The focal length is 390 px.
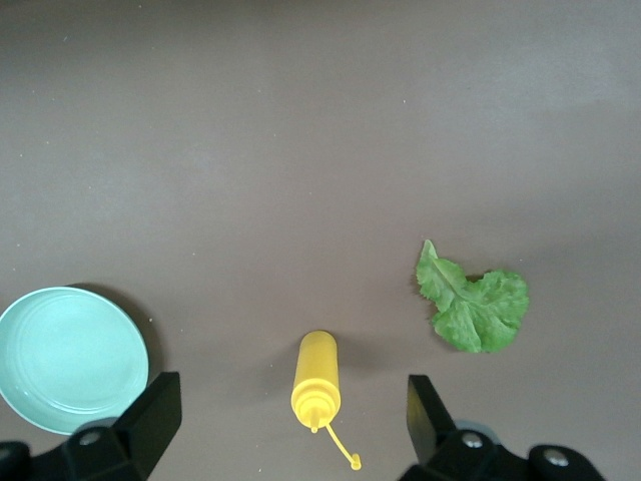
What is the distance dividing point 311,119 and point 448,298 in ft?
0.91

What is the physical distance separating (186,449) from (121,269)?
26.4cm

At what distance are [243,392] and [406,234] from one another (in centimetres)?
29.8

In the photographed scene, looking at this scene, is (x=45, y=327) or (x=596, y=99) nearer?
(x=596, y=99)

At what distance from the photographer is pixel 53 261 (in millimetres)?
493

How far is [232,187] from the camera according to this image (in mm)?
477

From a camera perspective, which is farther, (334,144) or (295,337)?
(295,337)

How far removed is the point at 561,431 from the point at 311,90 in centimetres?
55.7

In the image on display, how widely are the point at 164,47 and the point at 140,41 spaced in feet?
0.10

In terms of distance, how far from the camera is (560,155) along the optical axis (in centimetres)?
46.9

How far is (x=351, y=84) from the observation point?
1.504ft

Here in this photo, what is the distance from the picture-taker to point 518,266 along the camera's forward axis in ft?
1.61

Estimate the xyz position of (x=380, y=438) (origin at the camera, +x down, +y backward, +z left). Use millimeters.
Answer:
(268, -526, -78)

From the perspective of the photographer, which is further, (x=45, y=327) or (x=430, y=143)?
(x=45, y=327)

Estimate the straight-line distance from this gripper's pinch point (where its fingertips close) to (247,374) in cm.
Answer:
37.8

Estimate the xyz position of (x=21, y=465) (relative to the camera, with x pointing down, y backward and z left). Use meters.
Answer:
(0.056, -0.097, 0.076)

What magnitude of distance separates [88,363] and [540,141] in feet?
2.10

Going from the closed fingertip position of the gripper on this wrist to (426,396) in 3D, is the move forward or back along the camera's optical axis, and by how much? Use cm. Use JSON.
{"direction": "back", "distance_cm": 3.6}

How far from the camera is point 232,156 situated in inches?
18.56

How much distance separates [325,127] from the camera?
1.528 feet

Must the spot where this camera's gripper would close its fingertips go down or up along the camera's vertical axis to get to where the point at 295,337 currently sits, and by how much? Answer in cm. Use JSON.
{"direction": "down", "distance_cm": 6.4}

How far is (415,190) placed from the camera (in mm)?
476

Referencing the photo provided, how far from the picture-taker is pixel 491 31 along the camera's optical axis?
449mm

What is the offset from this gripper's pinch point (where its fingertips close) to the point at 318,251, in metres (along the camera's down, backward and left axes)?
(-0.049, -0.324, -0.006)

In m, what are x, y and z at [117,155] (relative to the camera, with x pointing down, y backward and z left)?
(-0.106, -0.473, 0.252)
